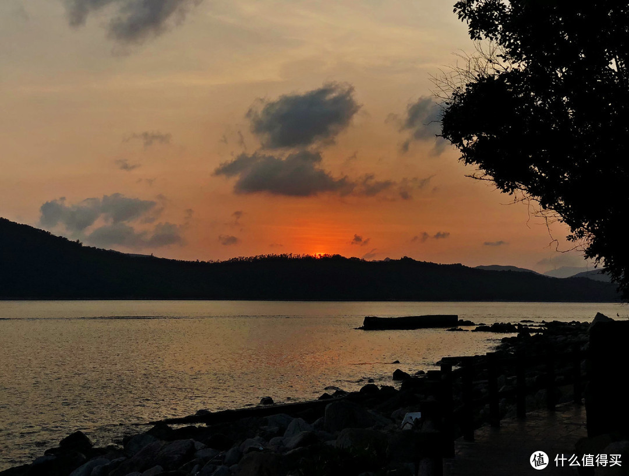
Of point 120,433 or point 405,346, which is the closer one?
point 120,433

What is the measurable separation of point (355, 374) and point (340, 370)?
2.95 meters

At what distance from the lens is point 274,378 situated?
126ft

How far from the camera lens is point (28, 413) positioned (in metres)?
27.4

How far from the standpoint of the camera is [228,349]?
62469 mm

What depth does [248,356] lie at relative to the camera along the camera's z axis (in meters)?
54.0

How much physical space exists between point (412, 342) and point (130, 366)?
107 ft

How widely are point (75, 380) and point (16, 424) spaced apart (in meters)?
14.4

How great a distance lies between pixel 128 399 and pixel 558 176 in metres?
23.5

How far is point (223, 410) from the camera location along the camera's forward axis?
86.6 ft

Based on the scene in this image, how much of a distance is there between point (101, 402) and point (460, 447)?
2475 cm

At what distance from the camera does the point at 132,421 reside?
2545 cm

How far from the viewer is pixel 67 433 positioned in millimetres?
23234

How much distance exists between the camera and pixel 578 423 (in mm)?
11531

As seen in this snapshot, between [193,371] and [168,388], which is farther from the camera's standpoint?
[193,371]

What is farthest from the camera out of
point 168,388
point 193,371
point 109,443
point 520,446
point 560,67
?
point 193,371

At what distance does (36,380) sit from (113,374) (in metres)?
4.79

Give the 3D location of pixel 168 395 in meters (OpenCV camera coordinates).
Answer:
(-7.67, 8.23, 32.72)

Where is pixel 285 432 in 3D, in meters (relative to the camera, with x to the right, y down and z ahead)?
(-0.76, 5.15, 16.58)

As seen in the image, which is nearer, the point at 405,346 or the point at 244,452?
the point at 244,452

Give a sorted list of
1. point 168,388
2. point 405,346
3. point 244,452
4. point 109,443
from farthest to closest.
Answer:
1. point 405,346
2. point 168,388
3. point 109,443
4. point 244,452

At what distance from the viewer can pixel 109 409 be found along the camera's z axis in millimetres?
28562

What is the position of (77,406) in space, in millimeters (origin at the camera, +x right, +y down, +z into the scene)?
(-11180, 7929, 29438)
